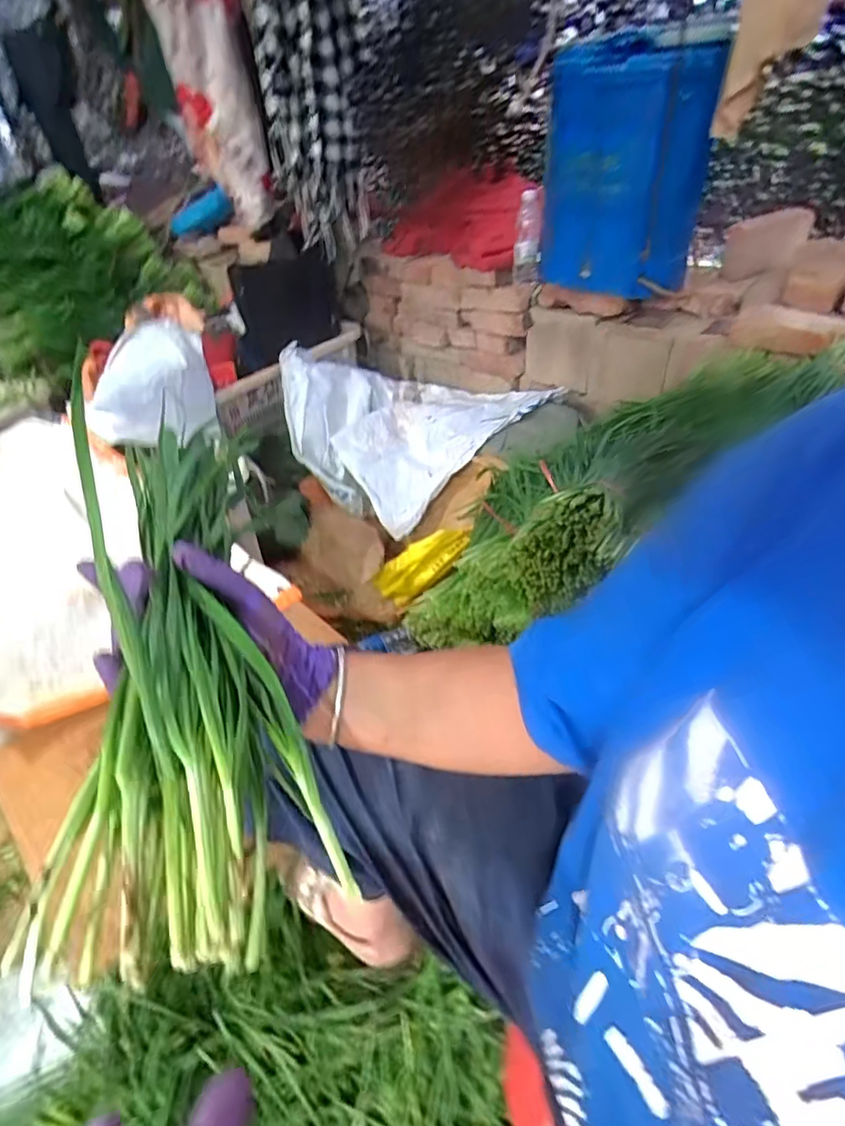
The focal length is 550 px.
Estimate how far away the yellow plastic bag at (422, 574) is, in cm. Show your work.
Opposite edges: (382, 597), (466, 530)
Physical size ≈ 22.0 cm
Size in pixels = sqrt((466 - 382)^2 + (597 - 530)^2) = 107 px
Distance = focal length * physical size / size in pixels = 550 * 22.0 / 107 = 113.1 cm
